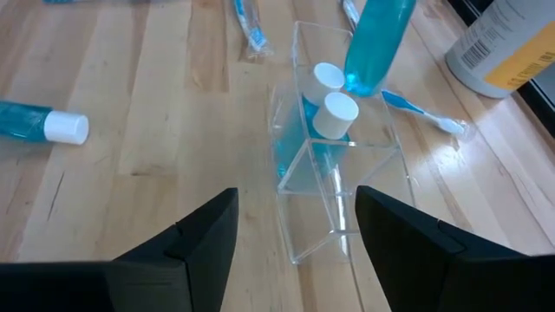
So is the spot at [443, 130] further from the camera than 7 inches, would you say?
[A] Yes [B] No
Answer: A
Depth to the spot at [22, 172], please.
[A] 3 inches [B] 5 inches [C] 2 inches [D] 8 inches
Answer: D
distance camera the teal tube located at [378, 42]
[A] 7 inches [B] 57 inches [C] 14 inches [D] 28 inches
Answer: A
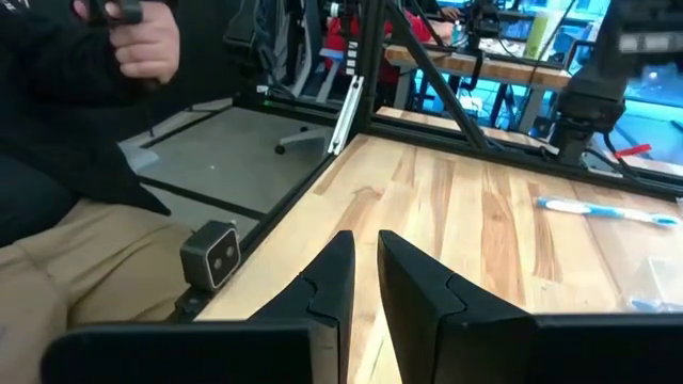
So is the spot at [460, 41] further from the camera than 100 inches, would you say?
[A] No [B] Yes
Answer: A
Depth to the spot at [74, 259], please.
[A] 7 inches [B] 14 inches
Answer: B
distance camera the spot at [406, 149]
[A] 24 inches [B] 11 inches
Answer: A
